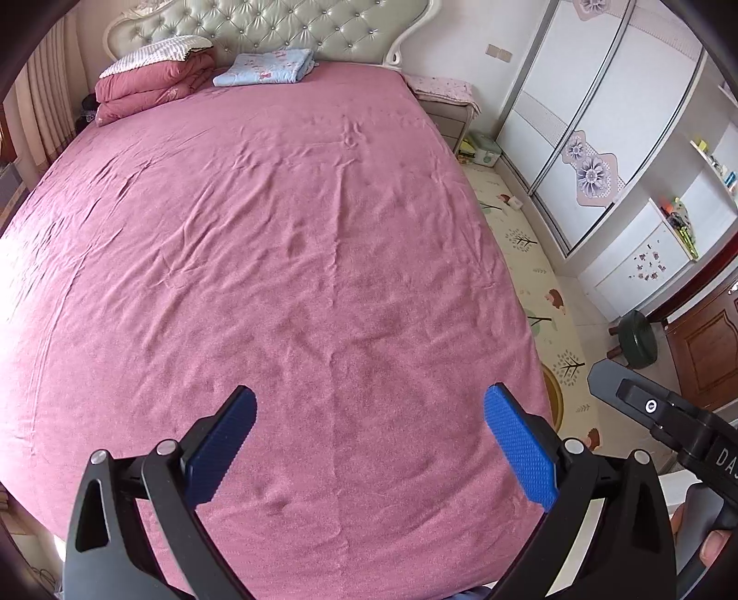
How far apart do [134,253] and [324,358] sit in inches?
17.88

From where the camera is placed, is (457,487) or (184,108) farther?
(184,108)

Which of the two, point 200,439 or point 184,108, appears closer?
point 200,439

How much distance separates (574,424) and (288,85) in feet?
6.509

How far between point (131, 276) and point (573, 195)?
6.170 feet

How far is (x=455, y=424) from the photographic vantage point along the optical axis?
0.374 metres

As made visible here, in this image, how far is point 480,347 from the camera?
448 millimetres

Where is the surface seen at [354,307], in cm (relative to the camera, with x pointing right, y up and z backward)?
(-2.4, 0.2, -44.4)

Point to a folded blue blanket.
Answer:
(268, 67)

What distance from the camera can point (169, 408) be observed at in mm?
312

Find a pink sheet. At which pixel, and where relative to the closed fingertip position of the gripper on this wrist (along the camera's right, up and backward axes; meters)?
(323, 231), offset (-0.087, 0.179, -0.383)

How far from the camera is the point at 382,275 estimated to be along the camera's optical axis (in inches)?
19.08

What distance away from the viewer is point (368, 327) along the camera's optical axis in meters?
0.431

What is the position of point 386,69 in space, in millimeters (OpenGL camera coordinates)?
(97, 1395, -1220)

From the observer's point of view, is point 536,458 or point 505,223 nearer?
point 536,458

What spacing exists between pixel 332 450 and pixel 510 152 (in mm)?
2143

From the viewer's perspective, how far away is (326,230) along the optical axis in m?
0.515

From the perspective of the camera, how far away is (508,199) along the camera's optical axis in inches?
64.46

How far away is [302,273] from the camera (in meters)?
0.462

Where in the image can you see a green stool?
(639, 342)

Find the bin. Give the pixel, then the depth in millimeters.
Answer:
(557, 397), 710 millimeters
